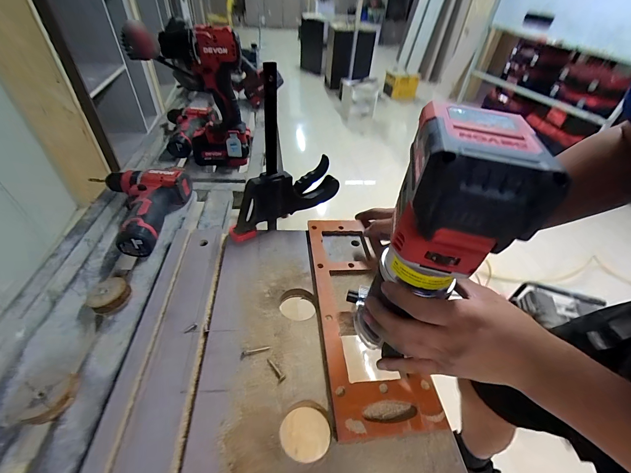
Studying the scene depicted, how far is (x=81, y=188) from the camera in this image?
1.598 metres

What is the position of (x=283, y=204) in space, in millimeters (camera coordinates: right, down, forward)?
(-52, -52, 476)

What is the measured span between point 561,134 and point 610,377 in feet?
7.865

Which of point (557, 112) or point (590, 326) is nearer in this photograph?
point (590, 326)

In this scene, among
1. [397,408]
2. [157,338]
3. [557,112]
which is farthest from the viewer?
[557,112]

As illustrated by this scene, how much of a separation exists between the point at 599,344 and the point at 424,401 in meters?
0.336

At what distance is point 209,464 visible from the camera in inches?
9.93

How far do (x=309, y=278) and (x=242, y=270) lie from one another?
97 mm

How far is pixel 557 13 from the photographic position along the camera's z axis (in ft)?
6.170

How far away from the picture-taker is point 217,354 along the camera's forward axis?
1.069 ft

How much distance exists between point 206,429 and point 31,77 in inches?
63.17

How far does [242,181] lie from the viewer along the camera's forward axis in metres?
0.623

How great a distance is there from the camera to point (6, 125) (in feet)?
4.061

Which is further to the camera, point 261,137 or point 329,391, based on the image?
point 261,137

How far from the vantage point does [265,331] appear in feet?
1.157

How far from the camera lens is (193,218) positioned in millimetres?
524

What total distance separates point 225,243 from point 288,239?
0.101 metres

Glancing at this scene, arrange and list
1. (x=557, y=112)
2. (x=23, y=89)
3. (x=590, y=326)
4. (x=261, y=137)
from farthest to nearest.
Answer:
1. (x=557, y=112)
2. (x=23, y=89)
3. (x=261, y=137)
4. (x=590, y=326)

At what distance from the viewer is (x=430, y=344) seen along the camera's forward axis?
0.266m

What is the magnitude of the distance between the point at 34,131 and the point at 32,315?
142.3cm

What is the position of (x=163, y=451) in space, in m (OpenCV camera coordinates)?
(-0.137, 0.194, 0.264)

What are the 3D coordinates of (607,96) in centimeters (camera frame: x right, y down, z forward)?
(188.4, -90.1, 188.5)

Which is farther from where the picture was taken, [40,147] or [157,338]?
[40,147]
